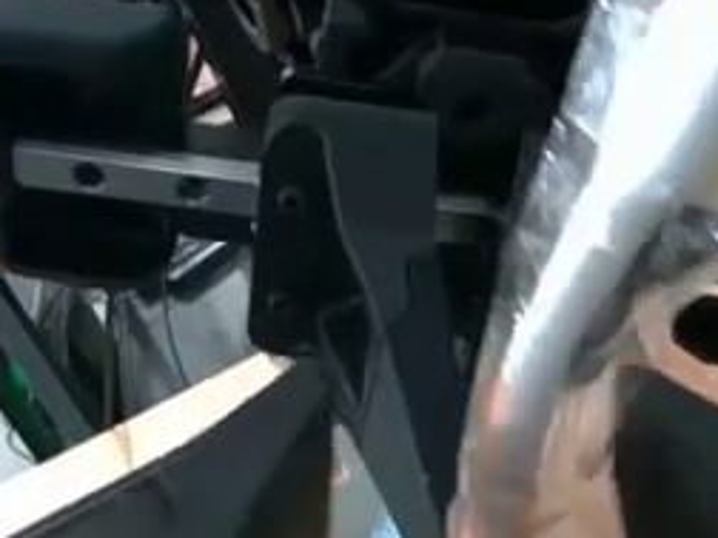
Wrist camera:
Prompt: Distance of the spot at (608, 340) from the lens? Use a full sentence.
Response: The depth of the spot at (608, 340) is 0.095m.

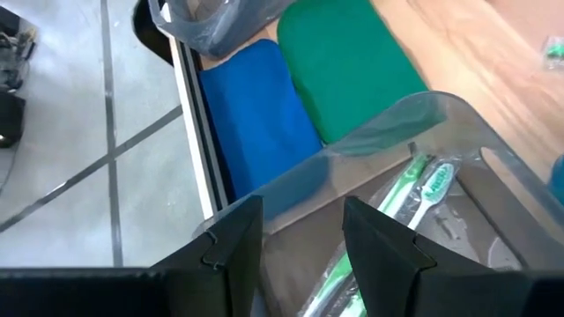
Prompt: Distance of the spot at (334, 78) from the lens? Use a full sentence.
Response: The depth of the spot at (334, 78) is 0.280m.

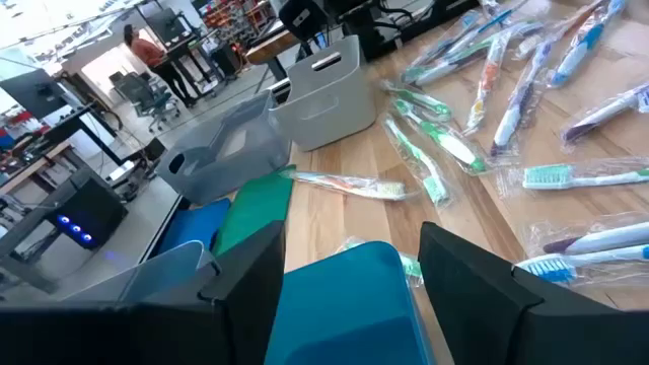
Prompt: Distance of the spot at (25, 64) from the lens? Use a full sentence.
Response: The depth of the spot at (25, 64) is 3.588m.

